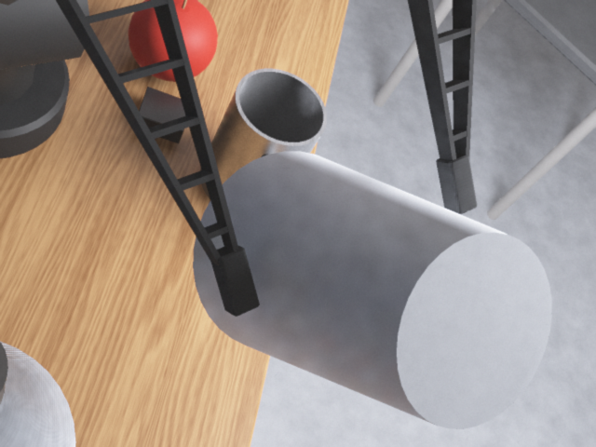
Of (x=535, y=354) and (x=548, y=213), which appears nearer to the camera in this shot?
(x=535, y=354)

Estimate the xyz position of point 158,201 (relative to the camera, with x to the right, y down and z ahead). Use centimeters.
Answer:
(-11.4, -1.8, 64.8)

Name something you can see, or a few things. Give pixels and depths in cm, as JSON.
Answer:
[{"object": "block", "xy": [161, 111], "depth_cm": 67.3}]

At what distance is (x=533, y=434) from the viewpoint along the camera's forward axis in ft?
5.135

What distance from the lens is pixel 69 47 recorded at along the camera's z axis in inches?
22.24

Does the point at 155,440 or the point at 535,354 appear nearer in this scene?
the point at 535,354

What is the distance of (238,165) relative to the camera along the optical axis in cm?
61.8

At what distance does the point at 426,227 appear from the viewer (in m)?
0.227

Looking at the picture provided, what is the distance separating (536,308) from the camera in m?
0.236

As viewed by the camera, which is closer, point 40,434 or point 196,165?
point 40,434

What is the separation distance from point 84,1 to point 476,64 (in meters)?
1.711

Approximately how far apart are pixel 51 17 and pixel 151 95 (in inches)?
5.92

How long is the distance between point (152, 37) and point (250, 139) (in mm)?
146

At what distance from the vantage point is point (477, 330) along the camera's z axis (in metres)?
0.225

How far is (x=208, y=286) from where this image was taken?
296 millimetres

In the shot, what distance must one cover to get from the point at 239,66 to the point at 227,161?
0.170 meters

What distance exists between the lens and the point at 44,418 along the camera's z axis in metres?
0.275

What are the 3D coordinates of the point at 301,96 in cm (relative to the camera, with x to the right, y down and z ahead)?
(0.3, -10.3, 63.8)
